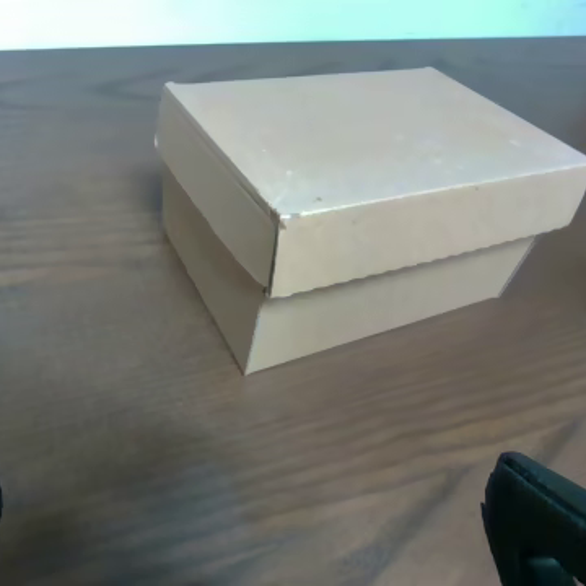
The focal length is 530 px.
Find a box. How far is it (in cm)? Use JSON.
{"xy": [367, 192], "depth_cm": 22.5}
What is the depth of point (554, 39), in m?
0.808
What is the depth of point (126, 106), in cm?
47.7
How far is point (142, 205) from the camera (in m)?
0.375
